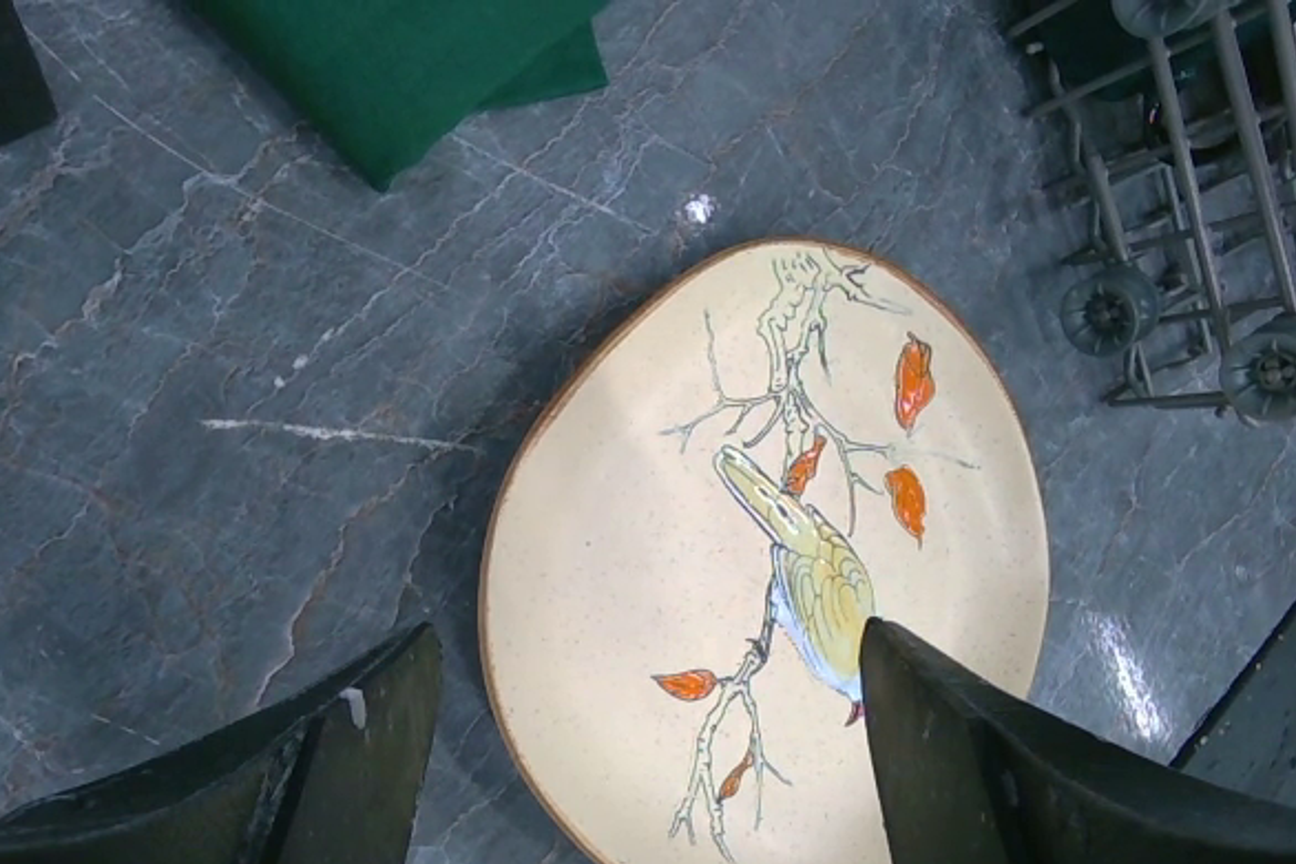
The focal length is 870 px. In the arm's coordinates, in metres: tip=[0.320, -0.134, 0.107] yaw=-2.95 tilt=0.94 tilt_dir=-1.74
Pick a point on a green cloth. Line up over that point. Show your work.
Green cloth: pixel (383, 76)
Going straight down, the gripper lands at: (520, 601)
Gap right in the picture: about -0.033 m
Gap up in the picture: about 0.126 m
Picture right, in the arm's axes = (cos(yaw), sin(yaw)) = (cos(-2.95), sin(-2.95)) = (-0.982, -0.190)
Picture up, in the arm's axes = (-sin(yaw), cos(yaw)) = (0.190, -0.982)
Move = gap right * picture right + gap up * picture up = -0.033 * (-0.982, -0.190) + 0.126 * (0.190, -0.982) = (0.056, -0.117) m
Goal = tip + move = (0.320, -0.134) + (0.056, -0.117) = (0.376, -0.251) m
Distance to move = sqrt(0.056^2 + (-0.117)^2) = 0.130 m
Already lined up (within 0.02 m)? 0.130 >= 0.02, so no
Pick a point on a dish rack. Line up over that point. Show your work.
Dish rack: pixel (1164, 60)
Going straight down, the gripper lands at: (520, 601)
Gap right in the picture: about 0.201 m
Gap up in the picture: about 0.165 m
Picture right, in the arm's axes = (cos(yaw), sin(yaw)) = (cos(-2.95), sin(-2.95)) = (-0.982, -0.190)
Picture up, in the arm's axes = (-sin(yaw), cos(yaw)) = (0.190, -0.982)
Move = gap right * picture right + gap up * picture up = 0.201 * (-0.982, -0.190) + 0.165 * (0.190, -0.982) = (-0.166, -0.200) m
Goal = tip + move = (0.320, -0.134) + (-0.166, -0.200) = (0.154, -0.334) m
Distance to move = sqrt((-0.166)^2 + (-0.200)^2) = 0.260 m
Already lined up (within 0.02 m)? 0.260 >= 0.02, so no
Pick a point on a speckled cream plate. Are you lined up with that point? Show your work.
Speckled cream plate: pixel (786, 458)
Going straight down, the gripper lands at: (520, 601)
Gap right in the picture: about 0.090 m
Gap up in the picture: about 0.039 m
Picture right, in the arm's axes = (cos(yaw), sin(yaw)) = (cos(-2.95), sin(-2.95)) = (-0.982, -0.190)
Picture up, in the arm's axes = (-sin(yaw), cos(yaw)) = (0.190, -0.982)
Move = gap right * picture right + gap up * picture up = 0.090 * (-0.982, -0.190) + 0.039 * (0.190, -0.982) = (-0.081, -0.055) m
Goal = tip + move = (0.320, -0.134) + (-0.081, -0.055) = (0.239, -0.189) m
Distance to move = sqrt((-0.081)^2 + (-0.055)^2) = 0.098 m
Lined up (within 0.02 m)? 0.098 >= 0.02, so no
